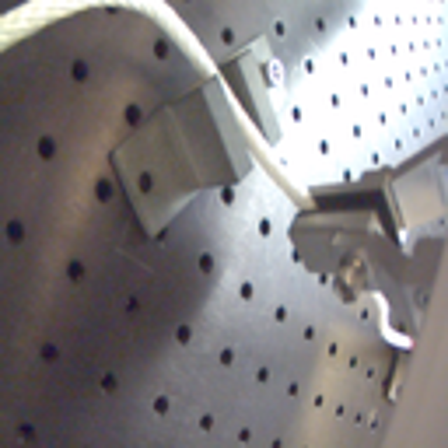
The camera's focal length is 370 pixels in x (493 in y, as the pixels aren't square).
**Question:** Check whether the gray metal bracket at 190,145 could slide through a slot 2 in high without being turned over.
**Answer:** yep

